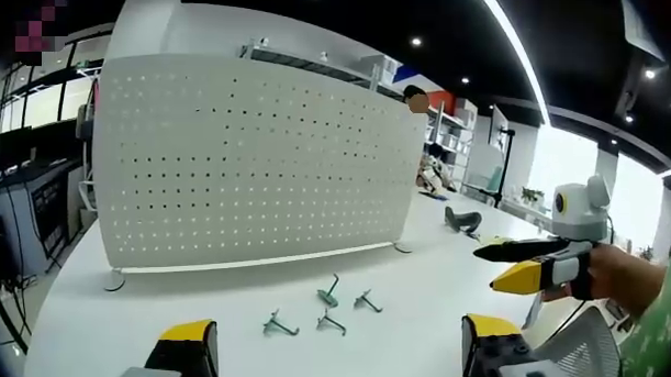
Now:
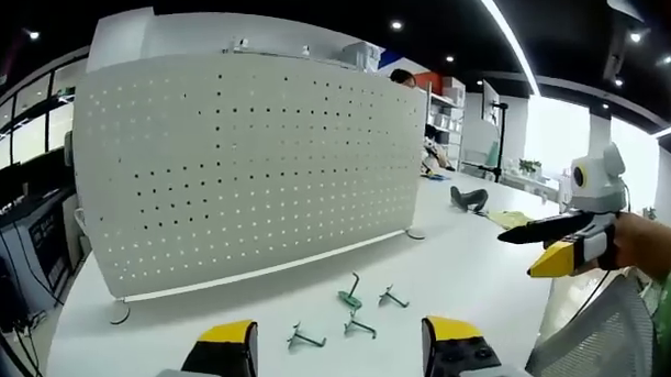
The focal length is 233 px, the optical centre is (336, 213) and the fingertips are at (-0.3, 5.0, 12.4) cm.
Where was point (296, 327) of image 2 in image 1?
[274, 314]
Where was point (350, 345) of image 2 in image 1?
[322, 338]
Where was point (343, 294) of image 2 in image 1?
[322, 292]
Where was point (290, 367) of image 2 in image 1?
[264, 350]
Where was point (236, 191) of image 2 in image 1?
[237, 186]
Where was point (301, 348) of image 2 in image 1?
[274, 334]
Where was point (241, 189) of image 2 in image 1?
[241, 184]
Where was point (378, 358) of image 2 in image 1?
[347, 354]
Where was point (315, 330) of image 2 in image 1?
[291, 320]
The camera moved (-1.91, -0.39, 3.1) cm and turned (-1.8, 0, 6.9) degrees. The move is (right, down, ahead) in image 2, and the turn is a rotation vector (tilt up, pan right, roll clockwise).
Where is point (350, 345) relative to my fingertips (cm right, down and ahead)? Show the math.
In image 1: (322, 338)
Lens distortion: too large to triangulate
Depth by eye ≈ 26.7 cm
Right of the camera ≈ 1.9 cm
Down from the camera ≈ 17.2 cm
Offset = (right, down, depth) - fingertips = (1.9, 17.2, 26.7) - (-0.3, 5.0, 12.4) = (2.2, 12.2, 14.3) cm
Is that point where the fingertips would close? no
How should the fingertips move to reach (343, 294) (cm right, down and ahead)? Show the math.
In image 1: (322, 292)
Lens distortion: small
With the camera's turn undone = (322, 292) rotated by (1.8, 0, -6.9) degrees = (331, 285)
Parallax in x = 331 - 343 = -12 px
Pixels from centre = 331 - 336 = -5 px
Depth = (focal length · move right - pixels from centre · move ahead) / parallax = (233 · (-1.91) - (-5) · 3.1) / (-12) = (-445.03 - (-15.5)) / (-12) = -429.53 / (-12) = 35.8 cm
Right of the camera ≈ 1.1 cm
Down from the camera ≈ 12.9 cm
Offset = (right, down, depth) - fingertips = (1.1, 12.9, 35.8) - (-0.3, 5.0, 12.4) = (1.4, 7.9, 23.4) cm
Is that point where the fingertips would close? no
